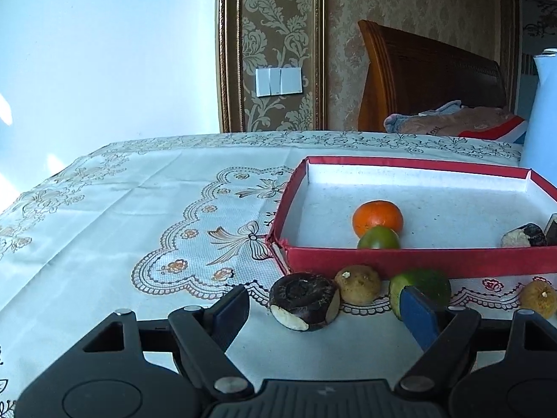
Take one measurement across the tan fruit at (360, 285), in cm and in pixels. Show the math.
Actual span ≈ 2.9 cm
Edges: (352, 265), (367, 304)
Span in the image = √((367 − 352)² + (304 − 265)²) = 42 px
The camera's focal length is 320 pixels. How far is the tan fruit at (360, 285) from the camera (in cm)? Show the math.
Depth = focal length × actual span / span in the image = 320 × 2.9 / 42 = 22.1 cm
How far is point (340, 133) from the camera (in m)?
0.662
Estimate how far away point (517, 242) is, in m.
0.230
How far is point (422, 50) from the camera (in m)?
1.397
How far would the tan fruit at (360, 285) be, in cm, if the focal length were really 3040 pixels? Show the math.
Depth = focal length × actual span / span in the image = 3040 × 2.9 / 42 = 209.9 cm
